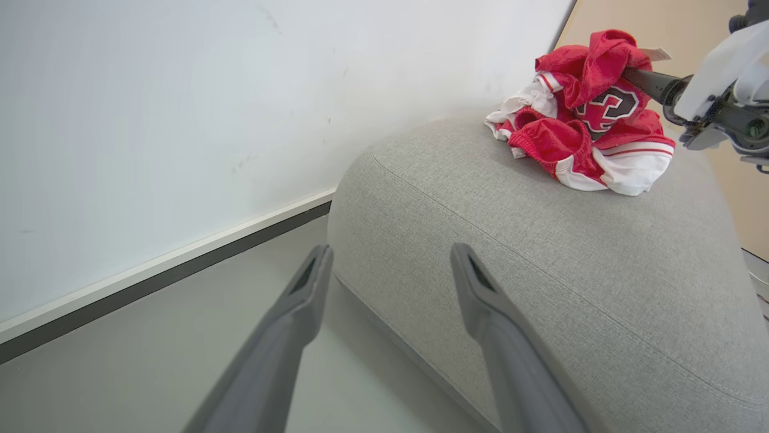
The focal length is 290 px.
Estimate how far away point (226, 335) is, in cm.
50.2
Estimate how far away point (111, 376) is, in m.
0.417
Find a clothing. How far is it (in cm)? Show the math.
Pixel: (596, 142)
Edge pixels: (535, 63), (661, 174)
Size in the image = sqrt((661 - 535)^2 + (174 - 63)^2) = 168 px
Actual size: about 21.4 cm
Depth = focal length * actual size / size in the image = 290 * 21.4 / 168 = 36.9 cm
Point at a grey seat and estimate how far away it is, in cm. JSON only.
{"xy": [617, 266], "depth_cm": 29.8}
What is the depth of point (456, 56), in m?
0.826
